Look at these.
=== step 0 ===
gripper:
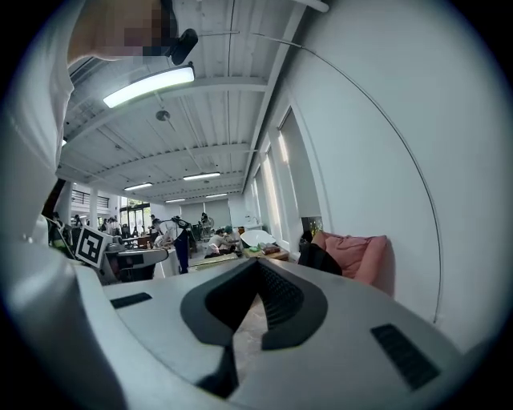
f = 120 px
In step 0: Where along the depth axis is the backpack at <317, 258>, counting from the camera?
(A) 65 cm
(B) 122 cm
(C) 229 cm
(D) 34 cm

(A)

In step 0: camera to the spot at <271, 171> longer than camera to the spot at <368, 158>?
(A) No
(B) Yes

(B)

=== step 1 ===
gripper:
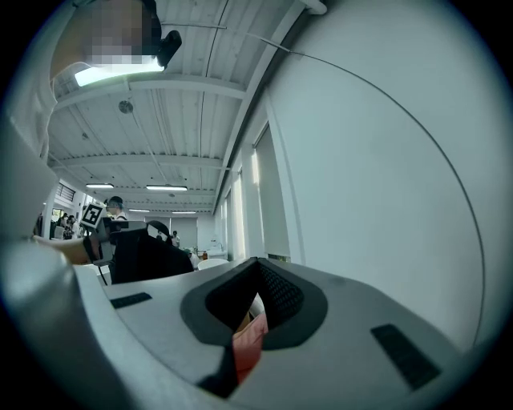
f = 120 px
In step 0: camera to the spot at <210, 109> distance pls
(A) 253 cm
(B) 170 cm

(B)

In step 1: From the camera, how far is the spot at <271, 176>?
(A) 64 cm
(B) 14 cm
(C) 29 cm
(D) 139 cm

(D)

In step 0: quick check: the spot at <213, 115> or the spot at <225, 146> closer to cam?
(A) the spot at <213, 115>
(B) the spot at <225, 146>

(A)

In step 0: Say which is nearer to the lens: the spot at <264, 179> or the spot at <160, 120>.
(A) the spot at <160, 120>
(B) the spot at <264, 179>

(A)

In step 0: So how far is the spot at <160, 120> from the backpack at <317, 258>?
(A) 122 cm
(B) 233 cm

(B)

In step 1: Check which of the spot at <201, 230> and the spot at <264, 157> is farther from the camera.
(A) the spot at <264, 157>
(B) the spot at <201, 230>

(B)

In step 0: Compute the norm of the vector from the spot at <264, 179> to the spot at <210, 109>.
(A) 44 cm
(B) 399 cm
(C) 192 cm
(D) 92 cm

(C)

